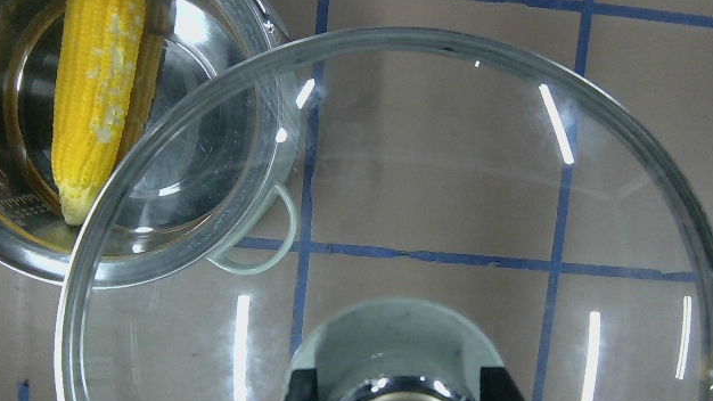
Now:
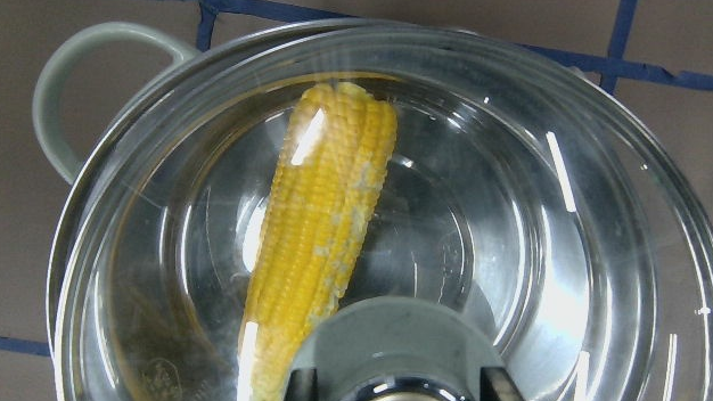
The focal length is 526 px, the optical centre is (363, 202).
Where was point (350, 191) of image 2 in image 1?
[106, 34]
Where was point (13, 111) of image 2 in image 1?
out of view
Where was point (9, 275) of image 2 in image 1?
out of view
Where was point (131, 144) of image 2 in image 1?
out of view
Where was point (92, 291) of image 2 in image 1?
out of view
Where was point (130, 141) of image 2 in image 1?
out of view
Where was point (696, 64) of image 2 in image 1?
out of view
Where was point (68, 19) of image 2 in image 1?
out of view
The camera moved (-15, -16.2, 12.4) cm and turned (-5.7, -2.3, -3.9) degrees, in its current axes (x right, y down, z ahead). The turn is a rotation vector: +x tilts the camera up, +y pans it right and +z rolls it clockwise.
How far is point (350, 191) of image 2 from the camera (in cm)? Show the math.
Match in image 1: (106, 34)
Lens distortion: small
With the camera's turn undone = (106, 34) rotated by (5.7, 2.3, 3.9) degrees = (136, -39)
Disparity in y = -39 − 191 = -230 px
Pixels from centre = -39 − 202 = -241 px
Depth = (focal length × move down − pixels from centre × move ahead) / disparity = (526 × (-16.2) − (-241) × 12.4) / (-230) = (-8521.2 − (-2988.4)) / (-230) = -5532.8 / (-230) = 24.1 cm
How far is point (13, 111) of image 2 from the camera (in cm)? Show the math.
Match in image 1: out of view, so can't triangulate
Estimated depth ≈ 32.6 cm
